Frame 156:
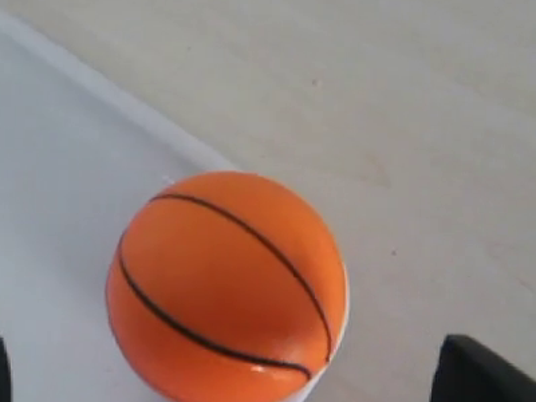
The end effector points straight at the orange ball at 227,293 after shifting 1 mm to the right and 5 mm up.
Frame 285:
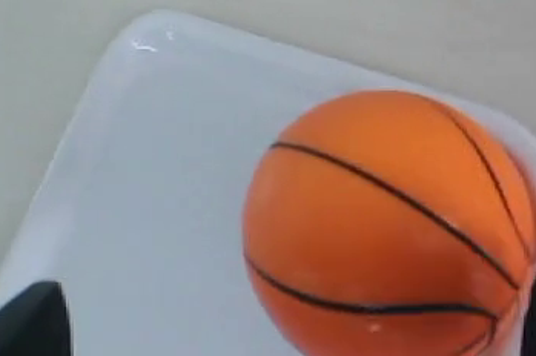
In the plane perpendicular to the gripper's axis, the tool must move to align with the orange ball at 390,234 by 17 mm to the right and 9 mm up.
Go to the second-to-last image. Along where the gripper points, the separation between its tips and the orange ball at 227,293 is 26 mm.
